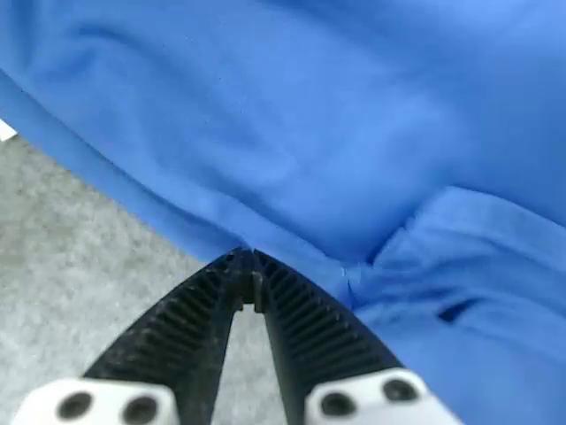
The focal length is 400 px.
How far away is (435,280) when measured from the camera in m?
0.159

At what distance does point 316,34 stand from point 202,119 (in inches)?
1.83

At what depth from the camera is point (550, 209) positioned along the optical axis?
5.92 inches

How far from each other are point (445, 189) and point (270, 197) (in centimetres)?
6.4

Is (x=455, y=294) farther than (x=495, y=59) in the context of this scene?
Yes

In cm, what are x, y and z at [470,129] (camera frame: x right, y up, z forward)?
(6.6, 2.7, 14.0)

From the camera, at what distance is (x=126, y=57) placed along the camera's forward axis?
0.130 meters

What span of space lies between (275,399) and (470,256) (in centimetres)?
11.9

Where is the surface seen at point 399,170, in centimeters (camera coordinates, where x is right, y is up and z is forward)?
(4.3, 1.3, 14.4)

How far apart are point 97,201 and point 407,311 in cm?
13.1

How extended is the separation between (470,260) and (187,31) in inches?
5.17

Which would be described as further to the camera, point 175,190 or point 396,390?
point 175,190

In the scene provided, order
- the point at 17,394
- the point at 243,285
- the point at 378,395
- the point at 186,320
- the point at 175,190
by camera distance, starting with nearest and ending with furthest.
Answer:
the point at 378,395 < the point at 186,320 < the point at 243,285 < the point at 175,190 < the point at 17,394

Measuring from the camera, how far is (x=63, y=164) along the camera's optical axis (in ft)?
0.473

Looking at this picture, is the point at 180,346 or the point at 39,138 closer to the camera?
the point at 180,346

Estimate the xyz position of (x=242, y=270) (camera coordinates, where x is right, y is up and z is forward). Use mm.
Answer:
(-11, -19, 121)

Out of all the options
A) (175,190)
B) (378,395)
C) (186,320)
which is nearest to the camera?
(378,395)

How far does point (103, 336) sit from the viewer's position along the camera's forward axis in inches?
7.37

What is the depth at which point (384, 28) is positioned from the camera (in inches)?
4.93

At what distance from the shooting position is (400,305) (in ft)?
0.532

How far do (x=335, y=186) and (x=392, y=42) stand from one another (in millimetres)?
50

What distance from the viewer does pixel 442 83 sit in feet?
0.438

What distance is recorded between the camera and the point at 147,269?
0.172 metres
